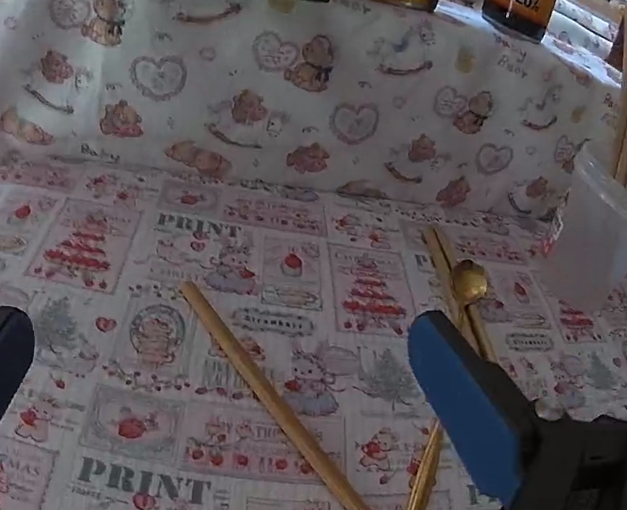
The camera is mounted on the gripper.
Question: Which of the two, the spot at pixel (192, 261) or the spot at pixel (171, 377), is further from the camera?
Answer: the spot at pixel (192, 261)

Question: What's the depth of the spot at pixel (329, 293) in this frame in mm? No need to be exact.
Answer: 262 mm

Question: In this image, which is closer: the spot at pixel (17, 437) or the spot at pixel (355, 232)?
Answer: the spot at pixel (17, 437)

